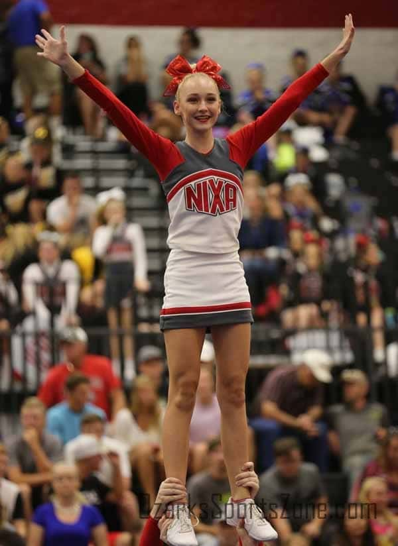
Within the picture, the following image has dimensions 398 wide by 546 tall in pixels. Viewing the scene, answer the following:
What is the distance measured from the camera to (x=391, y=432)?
50.5 ft

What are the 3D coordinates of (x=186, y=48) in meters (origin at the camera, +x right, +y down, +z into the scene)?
(-0.13, -2.21, 20.27)

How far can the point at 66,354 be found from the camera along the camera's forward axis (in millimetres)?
15509

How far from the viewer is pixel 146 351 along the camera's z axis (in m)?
15.9

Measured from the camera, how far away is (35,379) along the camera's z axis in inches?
644

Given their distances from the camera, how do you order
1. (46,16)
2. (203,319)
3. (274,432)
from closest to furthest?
(203,319)
(46,16)
(274,432)

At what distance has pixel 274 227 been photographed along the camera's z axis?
1886cm

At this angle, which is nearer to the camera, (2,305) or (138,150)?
(138,150)

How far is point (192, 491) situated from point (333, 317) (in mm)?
4749

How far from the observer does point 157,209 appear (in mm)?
21722

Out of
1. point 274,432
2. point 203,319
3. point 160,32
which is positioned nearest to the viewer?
point 203,319

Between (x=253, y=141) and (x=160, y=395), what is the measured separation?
7.71 m

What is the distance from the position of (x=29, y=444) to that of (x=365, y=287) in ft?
14.7

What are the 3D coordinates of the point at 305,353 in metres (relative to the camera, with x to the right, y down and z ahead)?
(0.85, 0.64, 16.46)

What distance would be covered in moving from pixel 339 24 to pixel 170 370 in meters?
2.93

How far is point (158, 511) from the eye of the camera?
859 cm

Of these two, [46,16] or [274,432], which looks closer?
[46,16]

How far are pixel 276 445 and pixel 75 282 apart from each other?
3191mm

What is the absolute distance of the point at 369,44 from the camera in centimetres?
1376

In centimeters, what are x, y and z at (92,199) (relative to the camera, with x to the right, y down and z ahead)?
(-102, -71, 1970)

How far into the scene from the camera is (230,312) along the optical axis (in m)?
8.48

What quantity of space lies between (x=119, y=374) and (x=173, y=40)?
5.76 m

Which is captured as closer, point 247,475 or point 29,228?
point 247,475
